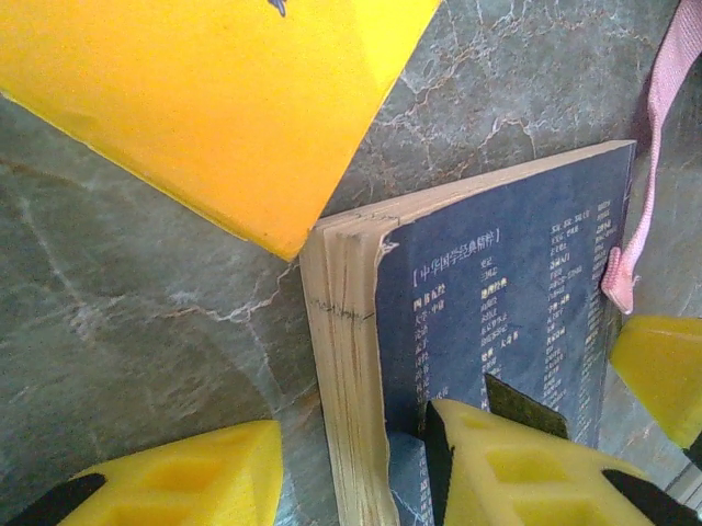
Does the ray from the fingers go within 2.3 cm of the cover at (505, 297)? Reply YES or NO.
Answer: NO
left shift needed to align gripper with the yellow book at (221, 99)? Reply YES or NO.
Answer: YES
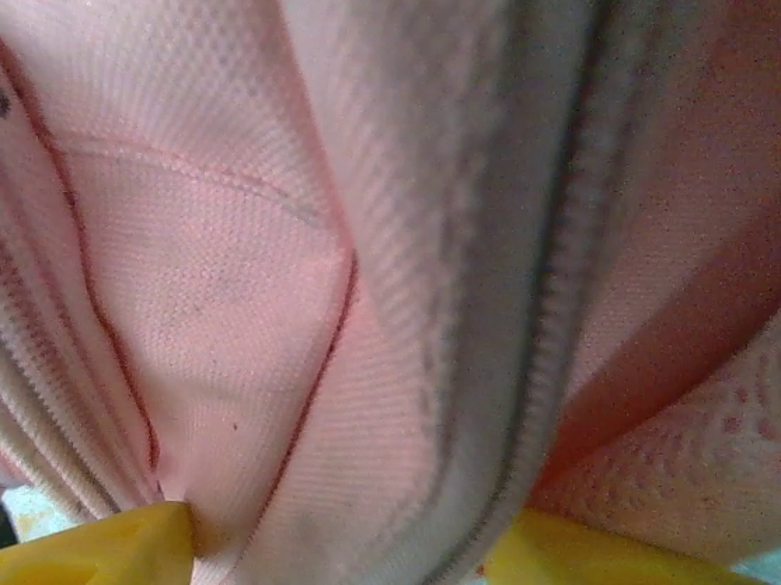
left shift needed to align gripper with the zipper at (532, 371)? Reply YES or NO.
Answer: NO
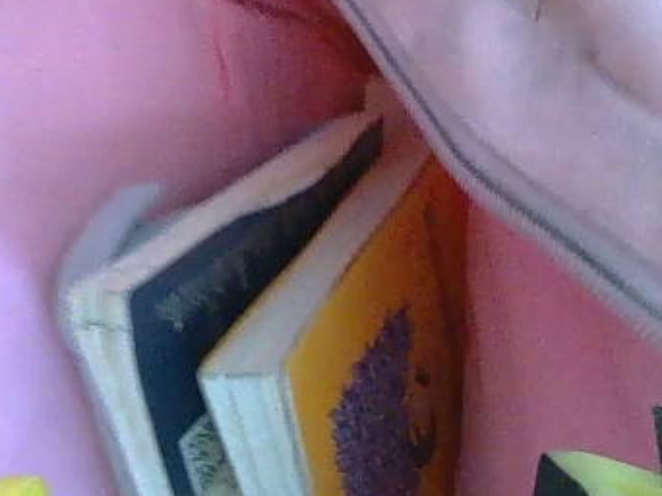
left shift needed to align gripper with the navy book at (184, 307)? Reply YES or NO.
Answer: YES
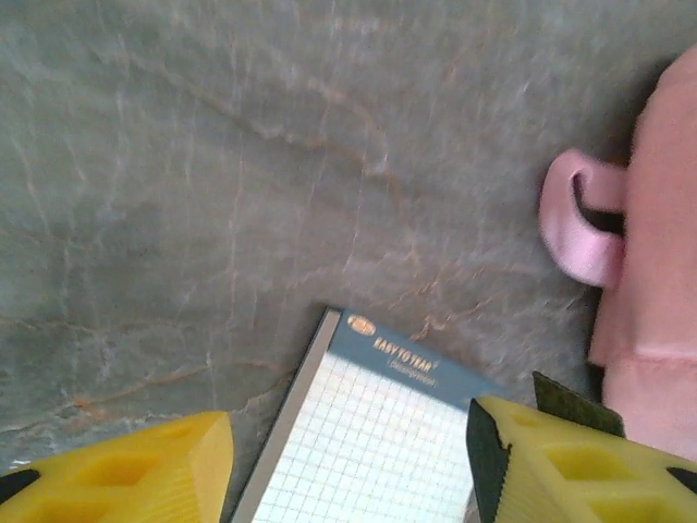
left shift needed to align gripper with the backpack at (664, 271)? Reply YES or NO.
Answer: NO
